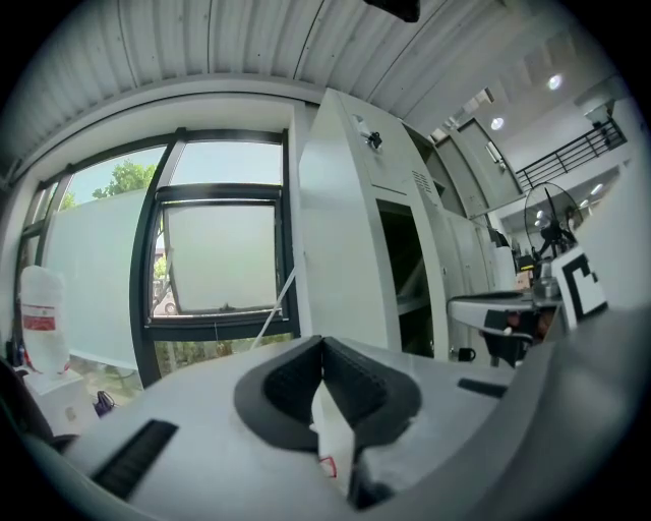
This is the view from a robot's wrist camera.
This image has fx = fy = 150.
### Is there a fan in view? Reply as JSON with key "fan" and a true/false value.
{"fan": true}

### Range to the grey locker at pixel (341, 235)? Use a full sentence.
By my estimate, the grey locker at pixel (341, 235) is 33.8 cm from the camera.

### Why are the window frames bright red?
The window frames are not red; they are dark, close to black.

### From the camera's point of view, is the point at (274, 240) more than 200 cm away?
no

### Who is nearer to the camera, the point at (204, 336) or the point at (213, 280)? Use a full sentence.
Of the two, the point at (204, 336) and the point at (213, 280), the one nearest the camera is the point at (204, 336).

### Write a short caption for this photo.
Fisheye gripper view of a room with lockers

